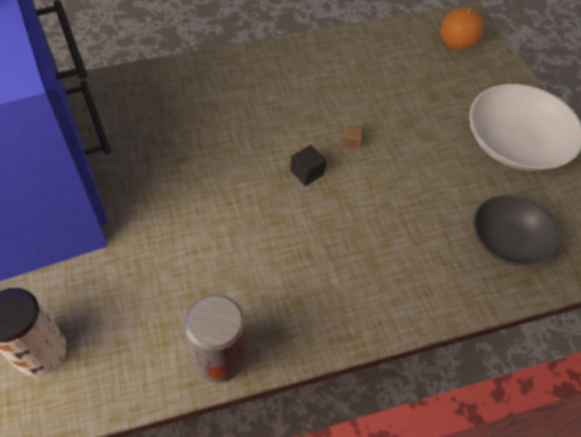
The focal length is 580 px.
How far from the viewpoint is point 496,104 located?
38.60 inches

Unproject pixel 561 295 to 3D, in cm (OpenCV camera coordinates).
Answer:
(37.3, 10.7, 81.1)

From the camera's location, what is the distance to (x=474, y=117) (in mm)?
952

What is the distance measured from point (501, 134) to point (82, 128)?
681mm

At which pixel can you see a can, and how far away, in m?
(217,337), 0.616 m

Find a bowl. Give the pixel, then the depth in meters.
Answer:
[515,230], 0.861 meters

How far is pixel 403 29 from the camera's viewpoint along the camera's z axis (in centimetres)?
110.1

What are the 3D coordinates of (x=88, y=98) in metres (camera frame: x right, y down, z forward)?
(-0.299, -0.178, 0.847)

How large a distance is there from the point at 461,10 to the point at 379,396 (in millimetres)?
837

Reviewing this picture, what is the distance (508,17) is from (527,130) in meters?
1.340

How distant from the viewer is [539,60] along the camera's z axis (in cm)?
200.3

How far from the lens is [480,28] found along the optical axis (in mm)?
1033

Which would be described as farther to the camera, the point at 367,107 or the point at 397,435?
the point at 367,107

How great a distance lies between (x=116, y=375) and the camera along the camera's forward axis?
0.707 m

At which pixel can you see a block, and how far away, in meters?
(308, 165), 0.861 meters

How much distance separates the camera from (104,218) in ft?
2.604

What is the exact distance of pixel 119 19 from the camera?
1999 millimetres

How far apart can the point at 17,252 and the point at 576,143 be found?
2.743 feet
